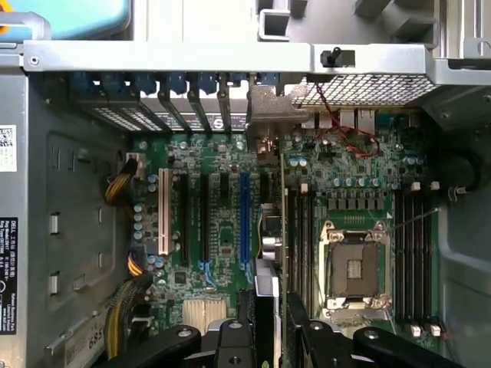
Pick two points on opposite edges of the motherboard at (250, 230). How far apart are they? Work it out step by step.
Physical size ≈ 32.1 cm
Edges: (133, 230), (435, 230)
Size in pixels = 435 − 133 = 302 px
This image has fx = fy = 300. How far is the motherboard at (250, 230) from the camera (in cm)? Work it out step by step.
Distance from the camera = focal length × physical size / size in pixels = 300 × 32.1 / 302 = 31.9 cm
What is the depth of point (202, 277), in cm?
31.2
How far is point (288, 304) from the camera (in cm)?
11.8
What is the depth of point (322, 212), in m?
0.317
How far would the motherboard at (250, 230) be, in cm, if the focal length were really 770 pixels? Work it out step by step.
Distance from the camera = focal length × physical size / size in pixels = 770 × 32.1 / 302 = 81.8 cm
